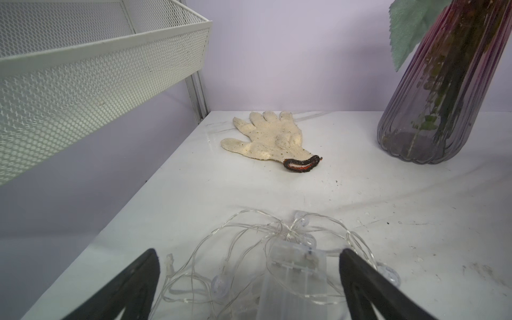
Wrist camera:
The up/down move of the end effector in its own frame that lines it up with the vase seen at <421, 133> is 0.3 inches up.
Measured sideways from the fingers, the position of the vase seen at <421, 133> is 8.9 inches right.
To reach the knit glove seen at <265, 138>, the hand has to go right.
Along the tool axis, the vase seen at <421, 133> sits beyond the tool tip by 6.5 inches.
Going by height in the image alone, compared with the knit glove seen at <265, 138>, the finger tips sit lower.
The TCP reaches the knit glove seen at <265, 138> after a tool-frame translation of 1.0 inches right, 1.5 inches down and 10.4 inches forward.
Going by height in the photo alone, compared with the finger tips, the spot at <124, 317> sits lower.
